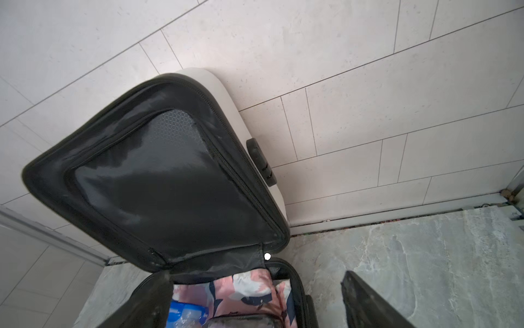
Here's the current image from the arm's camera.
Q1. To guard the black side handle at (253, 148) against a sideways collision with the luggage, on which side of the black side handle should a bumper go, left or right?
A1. Left.

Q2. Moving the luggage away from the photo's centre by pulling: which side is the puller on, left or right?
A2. Left.

